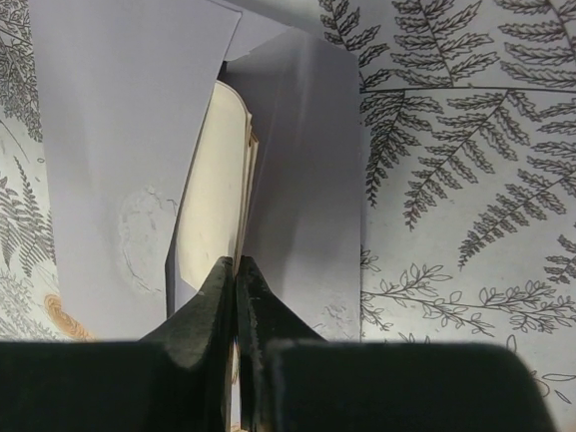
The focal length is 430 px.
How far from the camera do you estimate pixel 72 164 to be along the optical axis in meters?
0.19

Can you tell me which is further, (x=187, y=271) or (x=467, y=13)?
(x=187, y=271)

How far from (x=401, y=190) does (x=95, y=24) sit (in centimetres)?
11.8

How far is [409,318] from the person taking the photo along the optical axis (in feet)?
0.49

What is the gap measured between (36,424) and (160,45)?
5.23 inches

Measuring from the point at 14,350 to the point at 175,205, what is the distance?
14.2 centimetres

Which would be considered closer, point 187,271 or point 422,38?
point 422,38

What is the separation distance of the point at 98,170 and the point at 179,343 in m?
0.13

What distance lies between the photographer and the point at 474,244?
127 millimetres

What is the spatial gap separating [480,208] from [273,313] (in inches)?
2.56

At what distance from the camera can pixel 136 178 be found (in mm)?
174

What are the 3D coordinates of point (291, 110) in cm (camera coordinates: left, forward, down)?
(-0.1, 12.8, -3.1)

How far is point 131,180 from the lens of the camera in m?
0.18

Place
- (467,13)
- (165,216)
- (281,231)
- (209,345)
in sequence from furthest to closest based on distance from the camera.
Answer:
(165,216), (281,231), (467,13), (209,345)

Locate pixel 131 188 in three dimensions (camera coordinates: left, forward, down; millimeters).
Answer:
(67, 178, -12)

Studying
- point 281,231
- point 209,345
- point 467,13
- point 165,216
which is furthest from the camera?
point 165,216

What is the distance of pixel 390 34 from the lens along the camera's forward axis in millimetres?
109

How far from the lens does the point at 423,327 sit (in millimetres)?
149

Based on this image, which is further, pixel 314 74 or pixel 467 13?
pixel 314 74

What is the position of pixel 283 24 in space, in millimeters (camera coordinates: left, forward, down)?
(2, 118, -52)

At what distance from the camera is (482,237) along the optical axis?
12.5cm

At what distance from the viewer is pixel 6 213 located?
24.2 cm

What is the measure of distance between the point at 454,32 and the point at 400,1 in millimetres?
14
